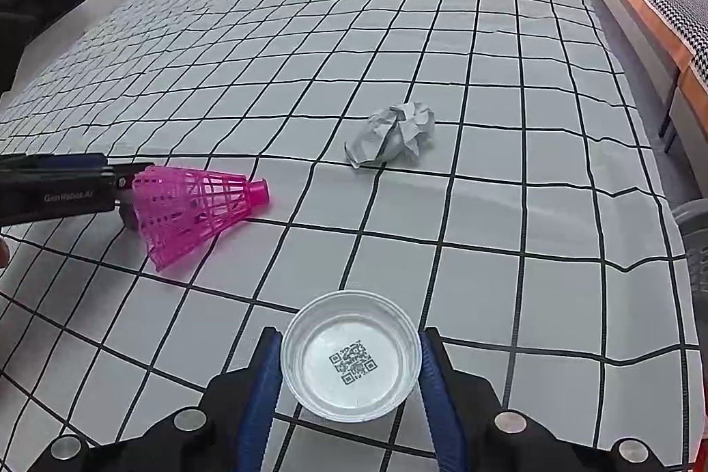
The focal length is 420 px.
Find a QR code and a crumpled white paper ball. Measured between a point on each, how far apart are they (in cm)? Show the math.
QR code: pixel (352, 365), depth: about 12.0 cm
Crumpled white paper ball: pixel (392, 132), depth: about 21.7 cm
Gap in the image plane: about 9.8 cm
Depth gap = 21.7 - 12.0 = 9.7 cm
Total distance = sqrt(gap in the image plane^2 + depth gap^2) = sqrt(9.8^2 + 9.7^2) = 13.8 cm
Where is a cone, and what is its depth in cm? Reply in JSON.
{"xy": [197, 210], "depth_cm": 20.7}
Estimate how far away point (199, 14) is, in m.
0.49
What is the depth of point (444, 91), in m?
0.27
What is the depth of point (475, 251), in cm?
18.7
